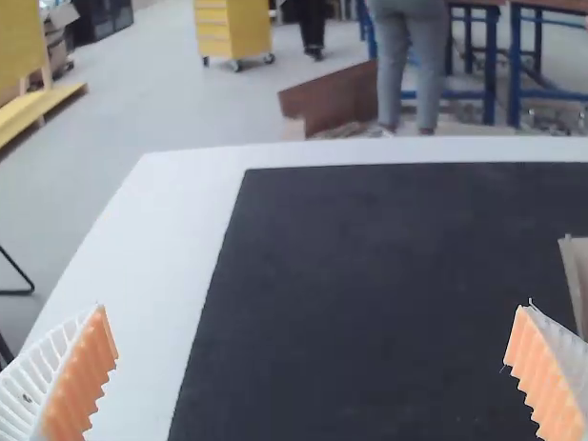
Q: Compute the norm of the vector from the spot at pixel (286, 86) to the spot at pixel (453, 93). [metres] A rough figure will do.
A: 1.65 m.
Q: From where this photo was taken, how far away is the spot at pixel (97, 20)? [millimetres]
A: 7329 mm.
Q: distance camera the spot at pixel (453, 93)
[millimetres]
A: 3180 mm.
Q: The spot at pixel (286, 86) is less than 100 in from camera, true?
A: No.
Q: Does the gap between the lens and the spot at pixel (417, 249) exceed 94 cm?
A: No.
